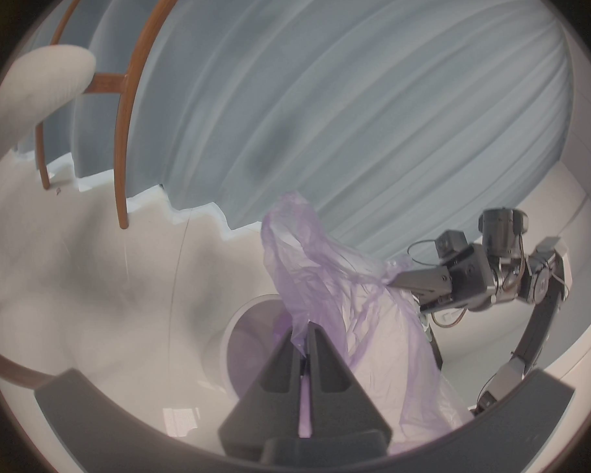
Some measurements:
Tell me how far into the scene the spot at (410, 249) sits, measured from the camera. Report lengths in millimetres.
Somewhere near 1012 mm.
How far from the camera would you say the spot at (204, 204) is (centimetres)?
Roughly 59.4 cm from the viewpoint.
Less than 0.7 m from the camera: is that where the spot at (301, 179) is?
yes
